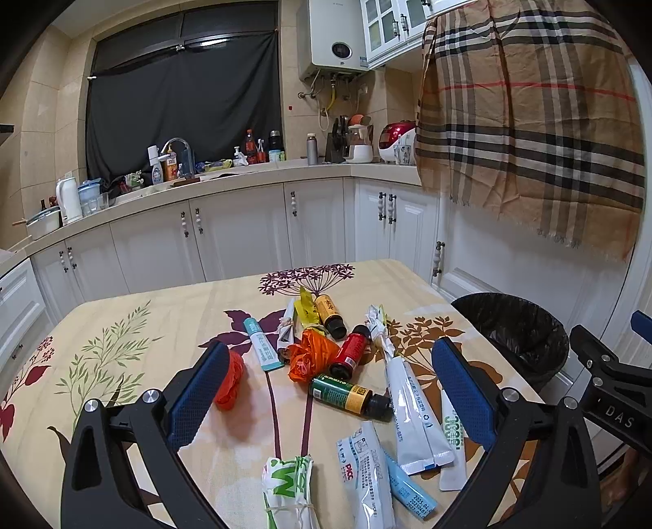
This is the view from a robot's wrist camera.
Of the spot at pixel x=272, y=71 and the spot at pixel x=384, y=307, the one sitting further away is the spot at pixel x=272, y=71.
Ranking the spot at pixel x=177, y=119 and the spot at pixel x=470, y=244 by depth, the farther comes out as the spot at pixel x=177, y=119.
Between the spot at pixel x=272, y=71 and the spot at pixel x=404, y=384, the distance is 1935 millimetres.
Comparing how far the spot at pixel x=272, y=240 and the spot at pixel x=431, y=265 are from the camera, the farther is the spot at pixel x=272, y=240.
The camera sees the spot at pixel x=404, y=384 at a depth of 188 millimetres.
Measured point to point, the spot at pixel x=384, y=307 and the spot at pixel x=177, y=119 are 1791 millimetres apart.
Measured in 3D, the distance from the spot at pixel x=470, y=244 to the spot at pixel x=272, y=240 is 877 millimetres.
